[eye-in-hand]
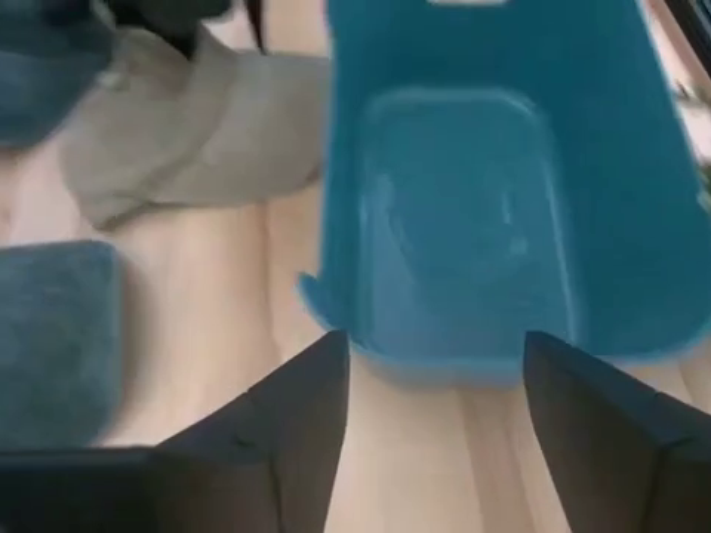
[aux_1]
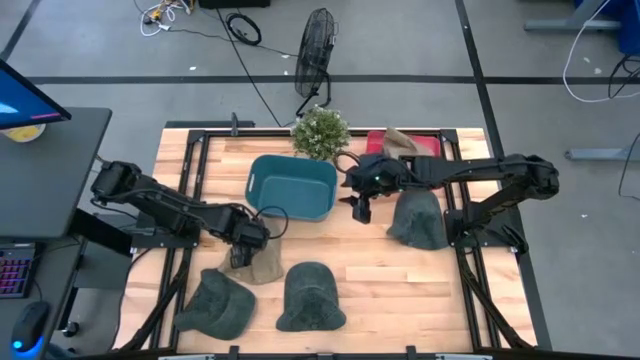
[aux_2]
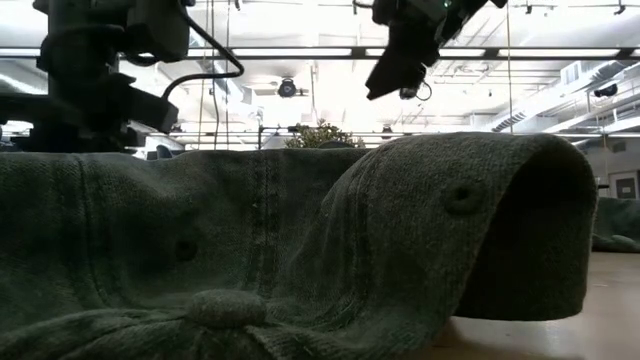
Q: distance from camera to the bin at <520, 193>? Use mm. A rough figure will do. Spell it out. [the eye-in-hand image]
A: three hundred forty-five millimetres
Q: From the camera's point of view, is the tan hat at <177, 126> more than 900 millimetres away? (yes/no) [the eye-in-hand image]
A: no
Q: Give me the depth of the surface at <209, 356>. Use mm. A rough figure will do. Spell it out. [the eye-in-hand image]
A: three hundred thirteen millimetres
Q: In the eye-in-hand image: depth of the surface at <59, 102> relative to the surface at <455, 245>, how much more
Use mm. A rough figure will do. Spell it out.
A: seventy-five millimetres
